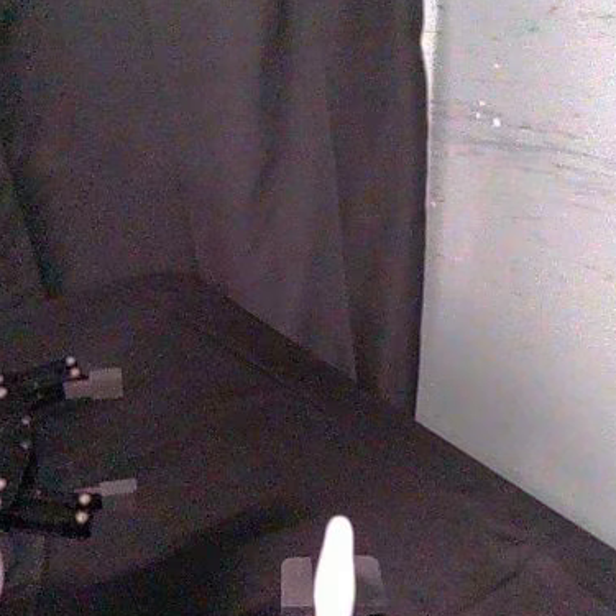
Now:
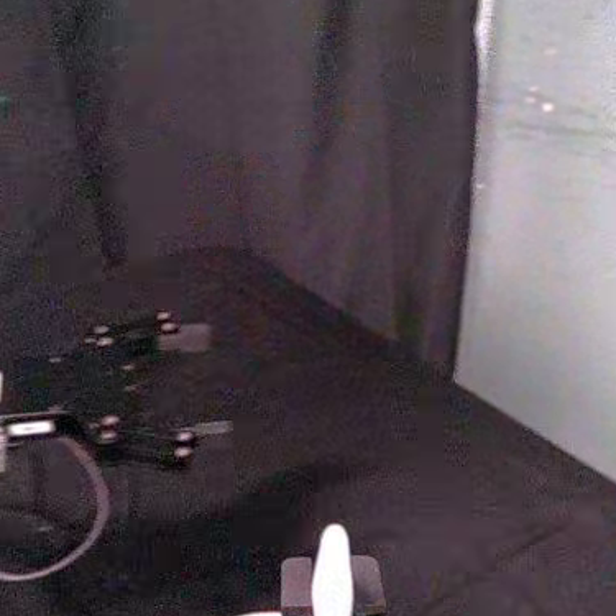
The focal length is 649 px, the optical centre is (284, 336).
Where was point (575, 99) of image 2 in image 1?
[525, 113]
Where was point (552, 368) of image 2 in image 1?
[513, 390]
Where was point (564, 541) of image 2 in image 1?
[519, 594]
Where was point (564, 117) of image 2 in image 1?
[514, 132]
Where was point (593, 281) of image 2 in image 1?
[550, 300]
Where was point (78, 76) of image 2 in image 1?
[2, 95]
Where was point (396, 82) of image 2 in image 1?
[343, 98]
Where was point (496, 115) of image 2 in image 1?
[447, 131]
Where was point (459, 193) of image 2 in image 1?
[411, 211]
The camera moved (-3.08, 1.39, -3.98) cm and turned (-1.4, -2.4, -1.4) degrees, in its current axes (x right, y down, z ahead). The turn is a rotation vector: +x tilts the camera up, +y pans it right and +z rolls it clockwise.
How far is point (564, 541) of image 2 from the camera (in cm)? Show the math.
Match in image 1: (519, 594)
Lens distortion: small
Without the rotation = (519, 594) rotated by (1.4, 2.4, 1.4) degrees = (542, 586)
Disparity in y = 586 - 541 = 45 px
Pixels from centre = 586 - 336 = 250 px
Depth = (focal length · move down - pixels from centre · move ahead) / disparity = (649 · 1.39 - 250 · (-3.98)) / 45 = (902.11 - (-995)) / 45 = 1897.11 / 45 = 42.2 cm
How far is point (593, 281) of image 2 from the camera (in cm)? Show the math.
Match in image 1: (550, 300)
Lens distortion: small
Without the rotation = (550, 300) rotated by (1.4, 2.4, 1.4) degrees = (584, 290)
Disparity in x = 584 - 593 = -9 px, too small to triangulate
Estimated depth ≈ 77.7 cm
